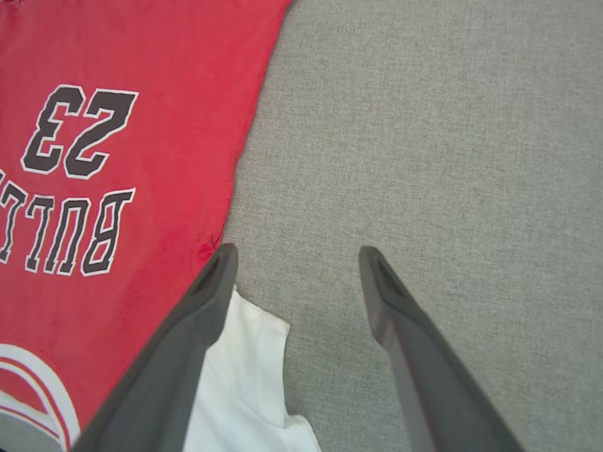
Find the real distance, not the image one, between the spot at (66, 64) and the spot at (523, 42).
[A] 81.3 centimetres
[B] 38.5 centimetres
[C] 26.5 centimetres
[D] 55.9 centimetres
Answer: B
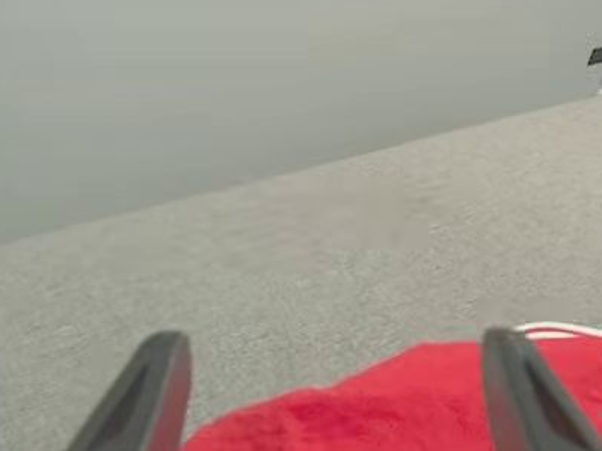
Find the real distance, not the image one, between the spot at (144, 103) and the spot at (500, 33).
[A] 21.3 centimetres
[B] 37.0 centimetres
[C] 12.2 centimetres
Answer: B
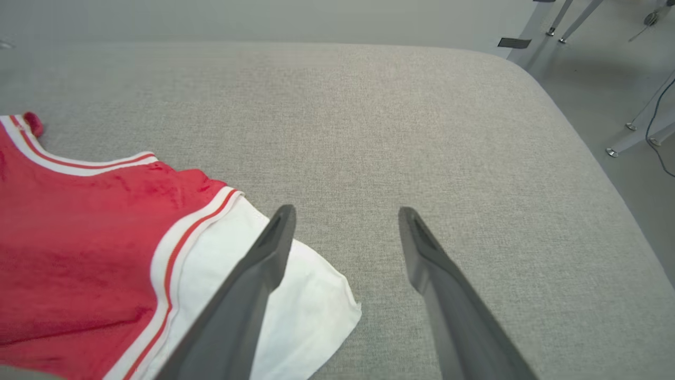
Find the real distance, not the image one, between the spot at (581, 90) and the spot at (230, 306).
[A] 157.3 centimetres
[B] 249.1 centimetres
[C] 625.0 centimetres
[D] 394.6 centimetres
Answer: A
